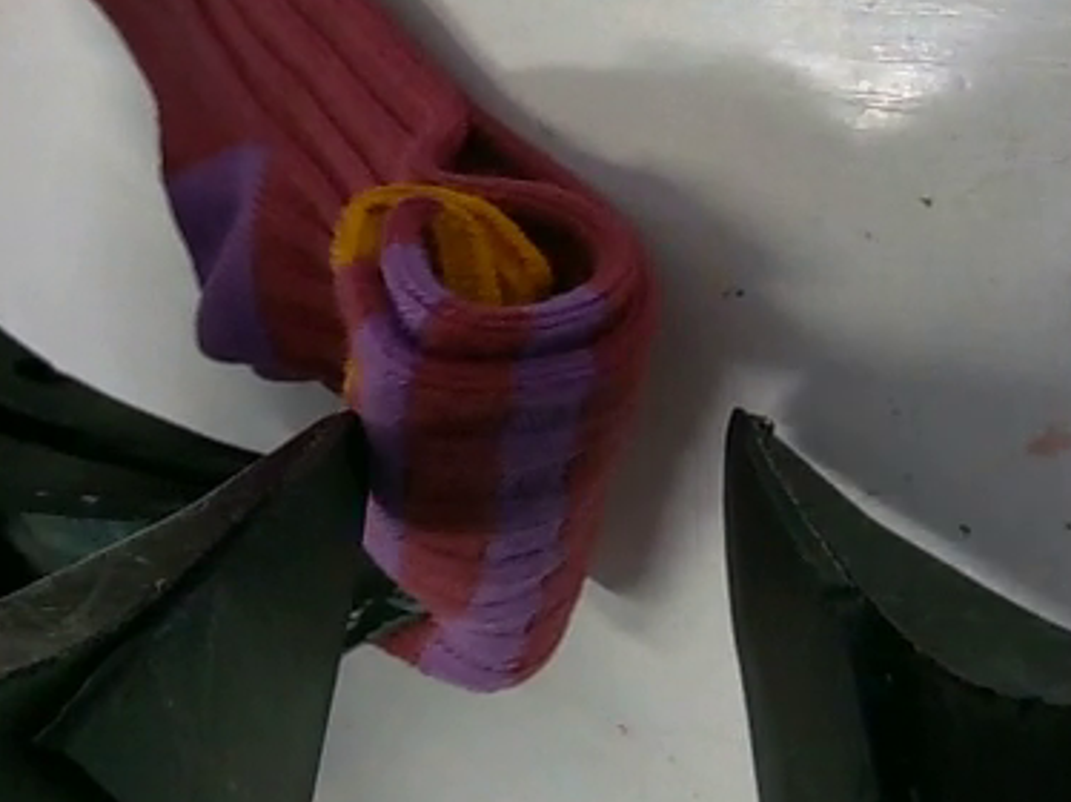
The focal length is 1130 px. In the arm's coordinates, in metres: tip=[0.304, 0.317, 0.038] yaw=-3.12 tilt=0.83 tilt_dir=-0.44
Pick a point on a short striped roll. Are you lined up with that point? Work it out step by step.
Short striped roll: at (496, 413)
Spot straight below the gripper: (541, 446)
Gap right in the image ≈ -0.001 m
Gap up in the image ≈ 0.007 m
Image right, in the arm's axes = (cos(yaw), sin(yaw)) = (cos(-3.12), sin(-3.12)) = (-1.000, -0.022)
Image up, in the arm's axes = (-sin(yaw), cos(yaw)) = (0.022, -1.000)
Move = gap right × image right + gap up × image up = -0.001 × (-1.000, -0.022) + 0.007 × (0.022, -1.000) = (0.001, -0.007) m
New position = tip + move = (0.304, 0.317) + (0.001, -0.007) = (0.305, 0.310) m
Distance to move = √(0.001² + (-0.007)²) = 0.007 m
Lined up (within 0.02 m)? 0.007 < 0.02, so yes
